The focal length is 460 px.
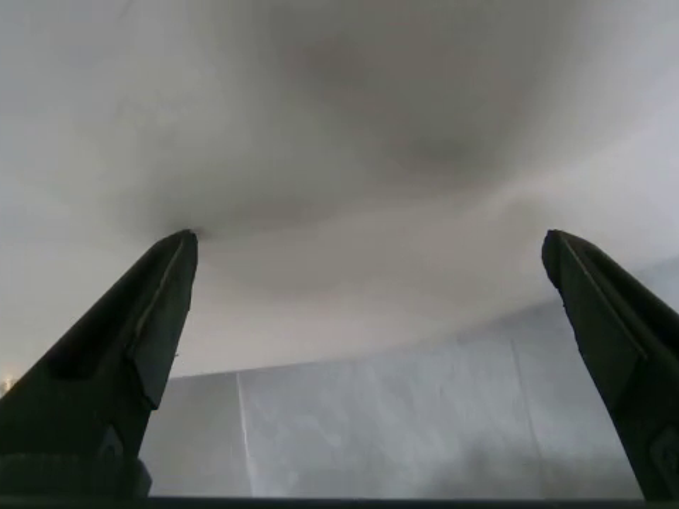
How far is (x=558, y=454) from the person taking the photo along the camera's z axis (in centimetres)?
60.3

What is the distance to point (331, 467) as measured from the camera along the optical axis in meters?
0.811

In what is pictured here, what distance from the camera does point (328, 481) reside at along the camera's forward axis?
809 mm

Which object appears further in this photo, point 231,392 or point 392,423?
point 231,392

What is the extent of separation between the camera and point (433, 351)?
2.379 ft

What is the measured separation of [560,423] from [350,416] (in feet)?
1.122

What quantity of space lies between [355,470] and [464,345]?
0.293m

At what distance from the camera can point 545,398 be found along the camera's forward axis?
621 millimetres

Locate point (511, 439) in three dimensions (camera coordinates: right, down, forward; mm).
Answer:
(241, 259, 640)

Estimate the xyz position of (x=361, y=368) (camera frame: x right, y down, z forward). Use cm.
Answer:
(3.9, 19.8, 79.9)

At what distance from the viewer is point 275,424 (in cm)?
90.1

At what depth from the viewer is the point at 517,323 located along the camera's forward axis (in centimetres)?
65.2

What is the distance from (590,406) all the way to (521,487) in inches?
5.84

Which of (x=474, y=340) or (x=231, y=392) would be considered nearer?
(x=474, y=340)

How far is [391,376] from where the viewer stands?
764 mm

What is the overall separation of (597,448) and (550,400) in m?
0.076

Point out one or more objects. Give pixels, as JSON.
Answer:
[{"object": "white cabinet door", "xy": [355, 127]}]
